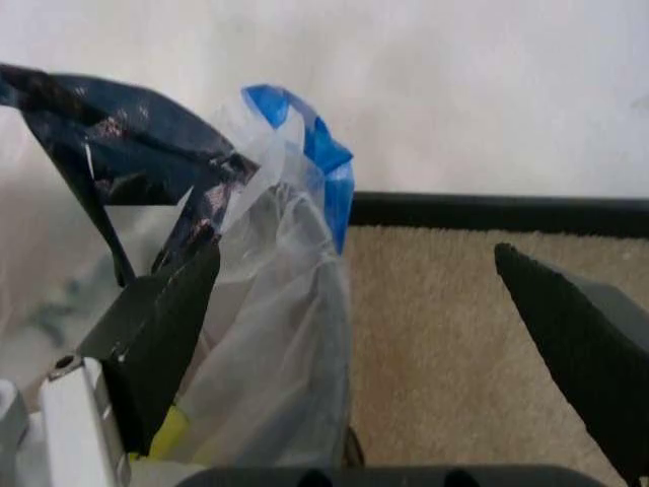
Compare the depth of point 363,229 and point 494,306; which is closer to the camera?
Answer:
point 494,306
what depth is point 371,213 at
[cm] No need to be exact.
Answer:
50
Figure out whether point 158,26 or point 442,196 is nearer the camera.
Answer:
point 158,26
